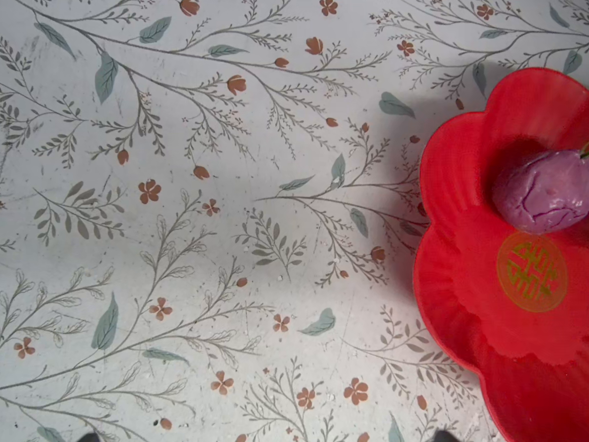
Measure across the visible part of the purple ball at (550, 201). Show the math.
Actual size ≈ 4.9 cm
Edge pixels: (531, 160), (564, 228)
Size in pixels = √((564 − 531)² + (228 − 160)²) = 76 px
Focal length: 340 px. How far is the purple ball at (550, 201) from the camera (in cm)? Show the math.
Depth = focal length × actual size ÷ size in pixels = 340 × 4.9 ÷ 76 = 21.9 cm
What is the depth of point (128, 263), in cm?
23.4
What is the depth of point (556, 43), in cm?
31.0
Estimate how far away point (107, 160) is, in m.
0.245
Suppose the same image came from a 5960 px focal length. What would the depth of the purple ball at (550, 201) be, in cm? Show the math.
Depth = focal length × actual size ÷ size in pixels = 5960 × 4.9 ÷ 76 = 384.3 cm
